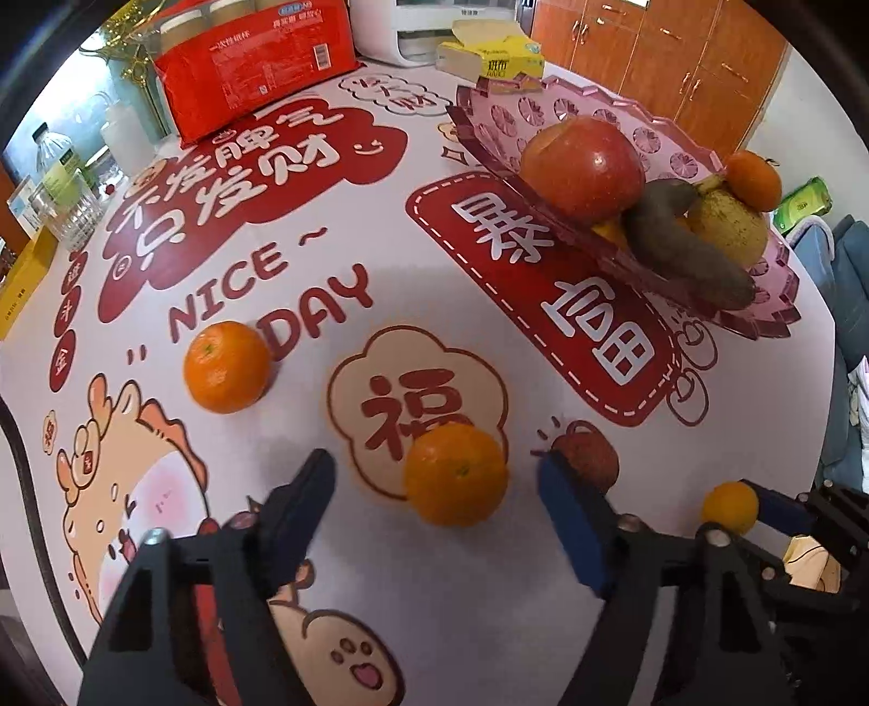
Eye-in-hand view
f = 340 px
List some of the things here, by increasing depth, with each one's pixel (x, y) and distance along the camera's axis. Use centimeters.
1. orange fruit: [455, 474], 10.9 cm
2. dark brown banana: [655, 236], 12.0 cm
3. red apple: [583, 166], 12.1 cm
4. orange fruit: [226, 369], 12.5 cm
5. pink plastic fruit bowl: [495, 123], 18.5 cm

